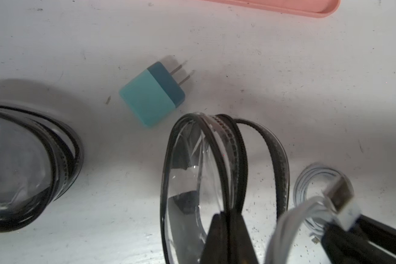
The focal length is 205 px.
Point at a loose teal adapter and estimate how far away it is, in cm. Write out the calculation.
Position in the image: (151, 94)
Opposite edges: (143, 71), (174, 109)
Size in pixels = √((174 - 143)² + (109 - 71)²) = 49 px
True size ≈ 4.2 cm
Depth = focal length · true size / size in pixels = 205 · 4.2 / 49 = 17.6 cm
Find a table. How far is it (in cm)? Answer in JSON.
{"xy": [376, 86], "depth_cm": 28.0}
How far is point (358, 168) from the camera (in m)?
0.25
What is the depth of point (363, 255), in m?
0.09
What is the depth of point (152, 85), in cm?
18.4
